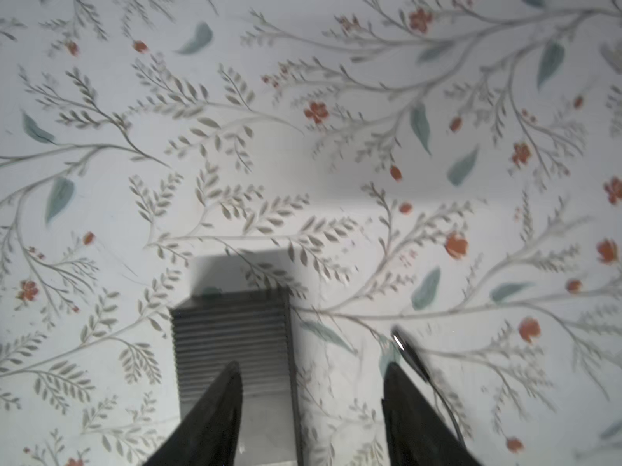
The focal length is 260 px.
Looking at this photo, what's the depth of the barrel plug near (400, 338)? approx. 7.0 inches
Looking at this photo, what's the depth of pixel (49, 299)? approx. 6.9 inches
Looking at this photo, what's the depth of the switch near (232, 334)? approx. 6.0 inches
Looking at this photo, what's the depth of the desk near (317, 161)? approx. 6.9 inches
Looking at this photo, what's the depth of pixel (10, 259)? approx. 6.9 inches
